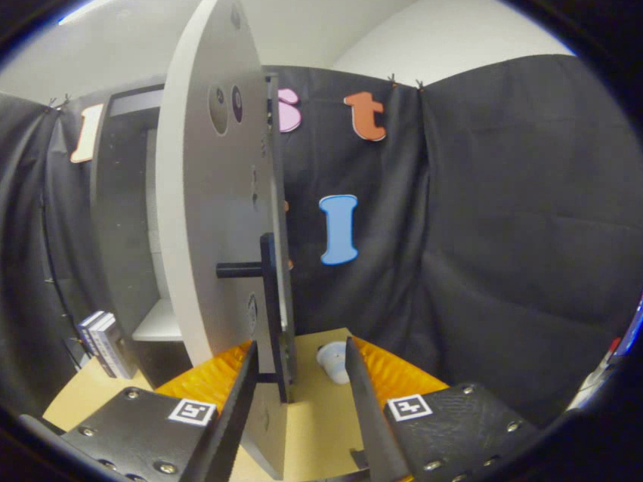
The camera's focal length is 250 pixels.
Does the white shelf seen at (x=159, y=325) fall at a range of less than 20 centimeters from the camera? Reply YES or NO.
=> NO
